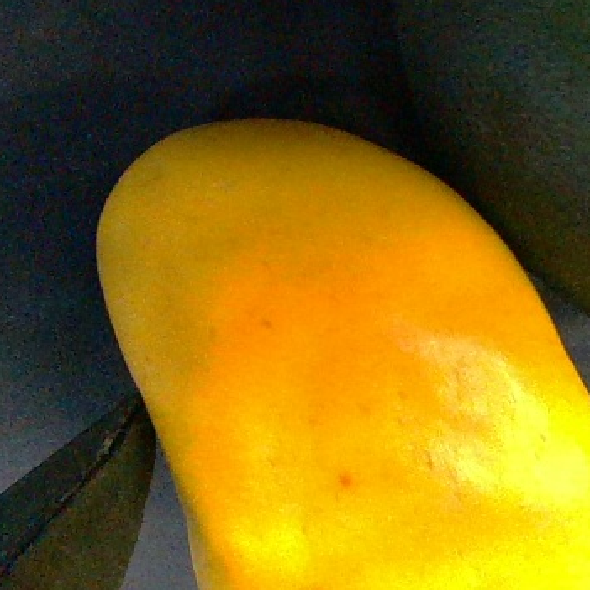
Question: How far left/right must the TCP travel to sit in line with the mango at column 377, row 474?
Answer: left by 6 mm

